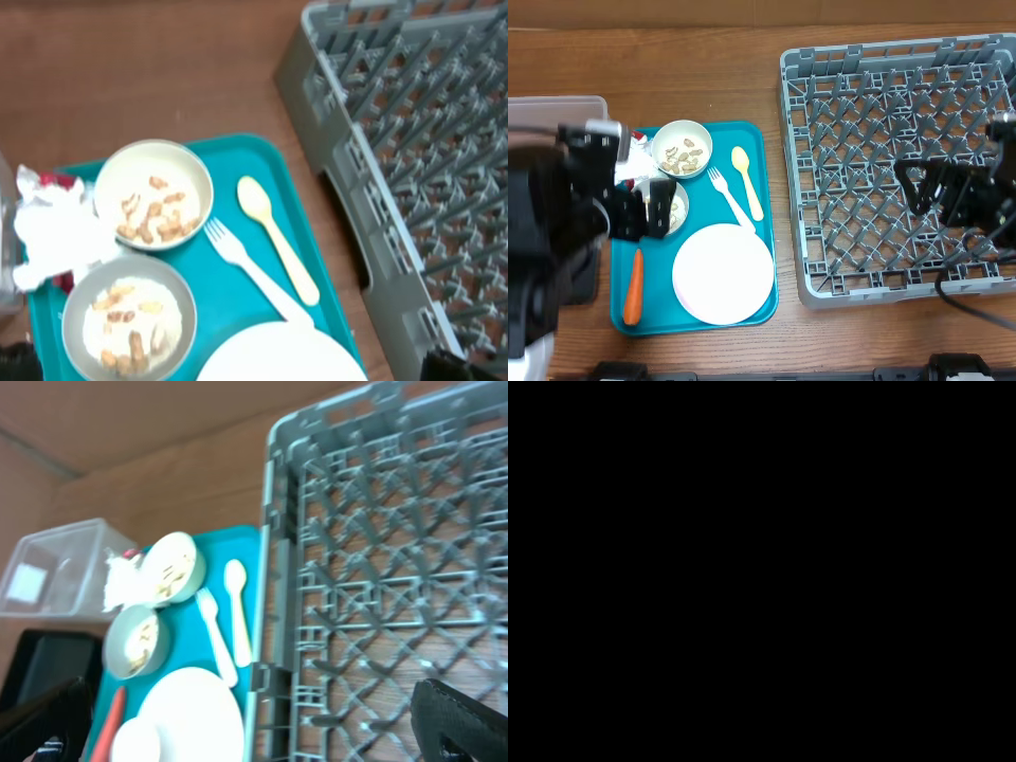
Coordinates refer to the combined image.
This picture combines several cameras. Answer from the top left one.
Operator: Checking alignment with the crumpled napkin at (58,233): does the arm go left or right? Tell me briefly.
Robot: Left, no doubt.
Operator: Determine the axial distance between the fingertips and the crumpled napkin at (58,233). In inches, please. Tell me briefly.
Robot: 10.1 in.
